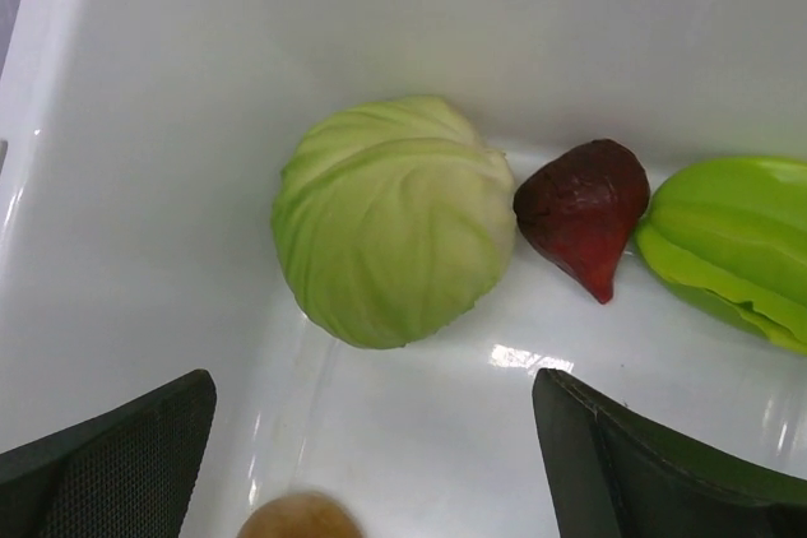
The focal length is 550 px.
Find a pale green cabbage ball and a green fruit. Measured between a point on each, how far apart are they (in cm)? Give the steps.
Pale green cabbage ball: at (393, 217), depth ≈ 18.6 cm
Green fruit: at (768, 241), depth ≈ 17.7 cm
Difference in the image plane ≈ 12.2 cm
Depth difference = 18.6 − 17.7 = 0.9 cm
Straight-line distance = √(difference in the image plane² + depth difference²) = √(12.2² + 0.9²) = 12.2 cm
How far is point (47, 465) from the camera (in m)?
0.08
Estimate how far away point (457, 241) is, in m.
0.19
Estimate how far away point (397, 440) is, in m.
0.27
